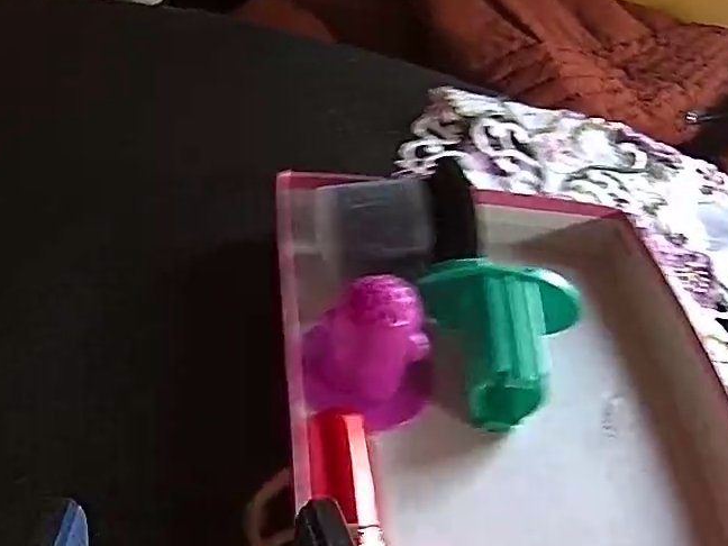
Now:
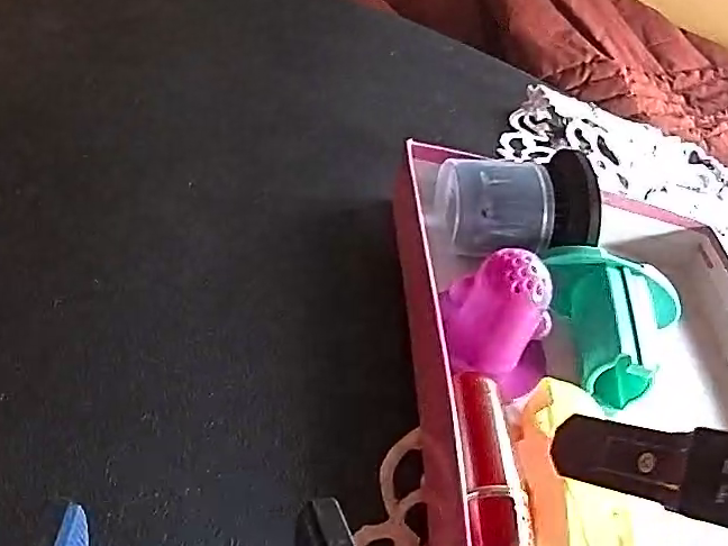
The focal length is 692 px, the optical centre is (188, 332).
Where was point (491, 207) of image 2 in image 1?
[363, 231]
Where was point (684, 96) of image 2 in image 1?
[624, 69]
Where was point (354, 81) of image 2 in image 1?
[250, 112]
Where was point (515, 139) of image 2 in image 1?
[419, 148]
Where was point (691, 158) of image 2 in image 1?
[616, 138]
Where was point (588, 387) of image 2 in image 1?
[473, 405]
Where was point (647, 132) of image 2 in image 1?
[566, 117]
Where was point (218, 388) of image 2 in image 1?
[90, 445]
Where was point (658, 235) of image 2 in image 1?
[566, 229]
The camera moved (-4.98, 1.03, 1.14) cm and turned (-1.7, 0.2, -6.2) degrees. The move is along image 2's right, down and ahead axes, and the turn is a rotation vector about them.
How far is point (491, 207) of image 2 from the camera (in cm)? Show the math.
Match in image 1: (363, 231)
Lens distortion: too large to triangulate
Estimated depth ≈ 26.1 cm
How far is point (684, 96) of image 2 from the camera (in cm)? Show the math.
Match in image 1: (624, 69)
Lens distortion: too large to triangulate
Estimated depth ≈ 58.9 cm
